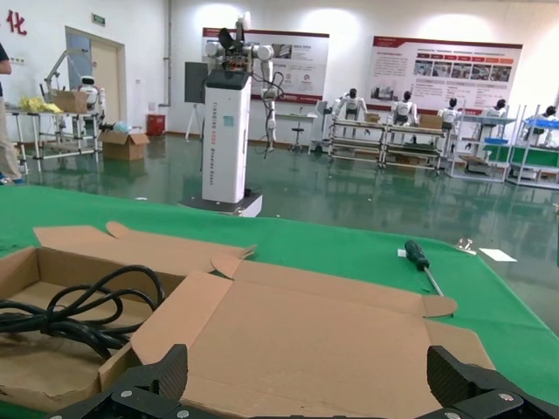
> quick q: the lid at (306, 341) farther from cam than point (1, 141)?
no
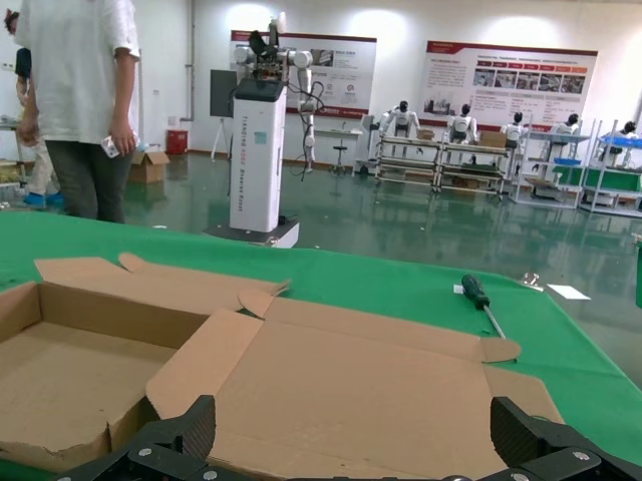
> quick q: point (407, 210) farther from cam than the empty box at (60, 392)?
yes
